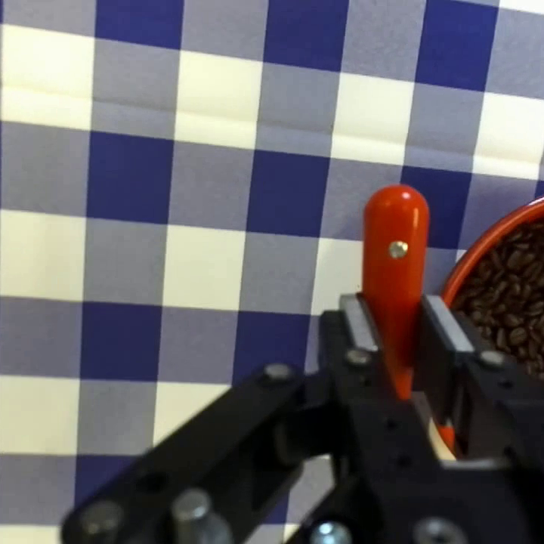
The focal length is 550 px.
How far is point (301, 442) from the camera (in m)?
0.119
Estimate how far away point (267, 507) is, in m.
0.112
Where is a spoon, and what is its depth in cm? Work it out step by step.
Position in the image: (394, 273)
Endpoints: (361, 290), (421, 292)
Apparent size = √((421 - 361)² + (292 - 290)²) = 60 px
Actual size ≈ 1.7 cm
Distance from the camera = focal length · actual size / apparent size = 550 · 1.7 / 60 = 15.6 cm
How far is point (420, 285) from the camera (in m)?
0.162
